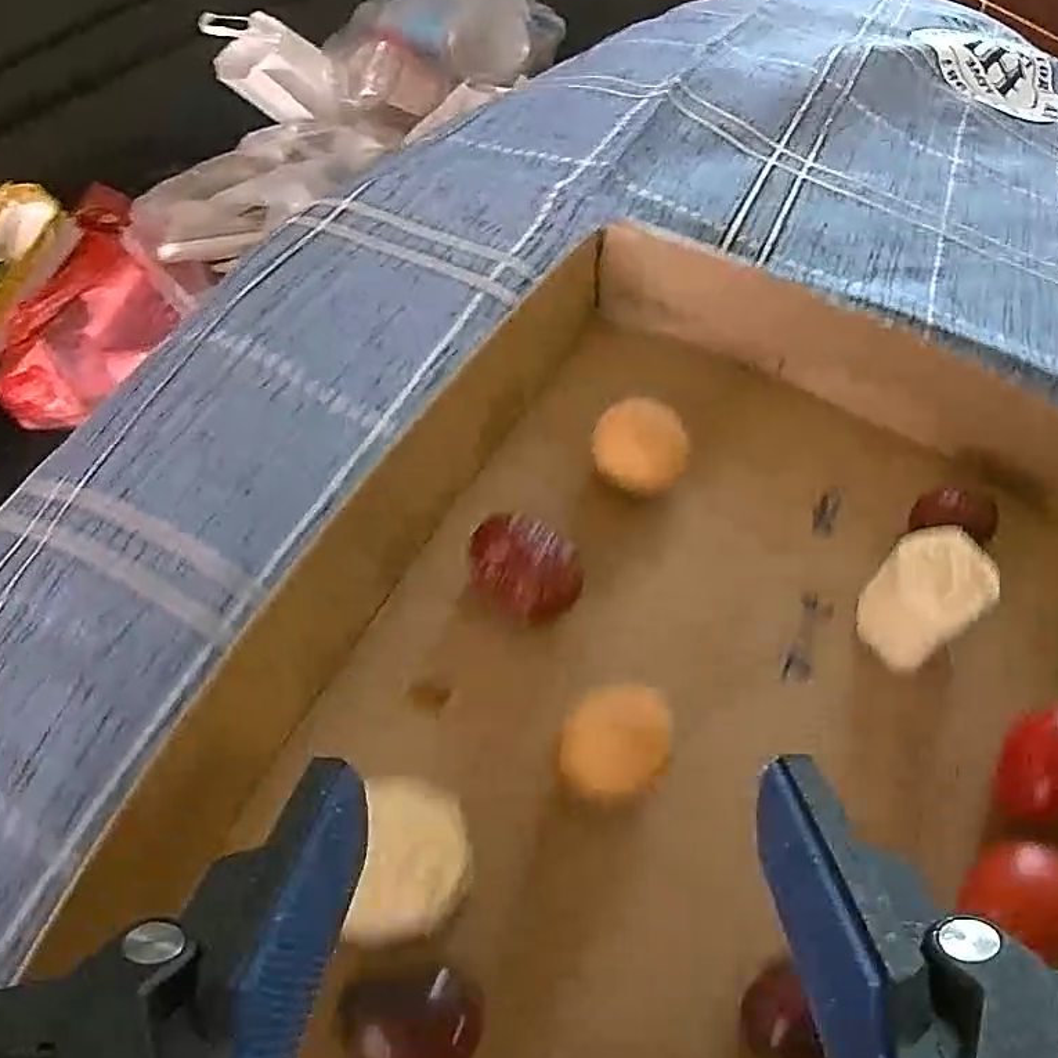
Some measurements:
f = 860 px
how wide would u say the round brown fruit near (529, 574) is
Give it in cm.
3.2
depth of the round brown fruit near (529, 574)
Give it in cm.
21.6
